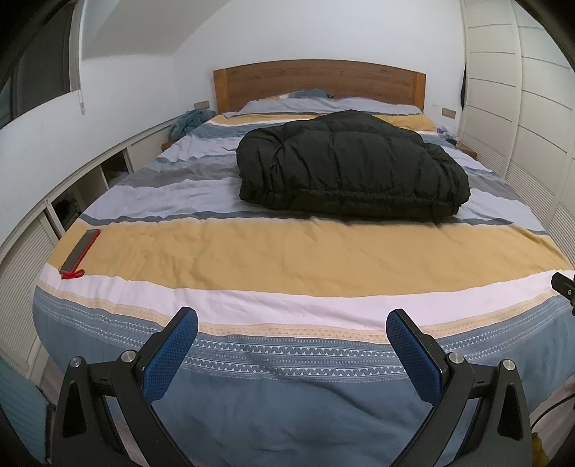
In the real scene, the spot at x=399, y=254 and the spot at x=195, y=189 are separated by 50.4 centimetres, point to point.
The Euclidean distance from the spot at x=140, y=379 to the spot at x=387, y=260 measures 33.8 centimetres.
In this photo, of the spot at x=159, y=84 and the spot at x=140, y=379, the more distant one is the spot at x=159, y=84.
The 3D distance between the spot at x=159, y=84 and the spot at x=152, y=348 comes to 218.6 centimetres.
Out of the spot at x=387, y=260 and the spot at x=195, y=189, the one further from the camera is the spot at x=195, y=189.
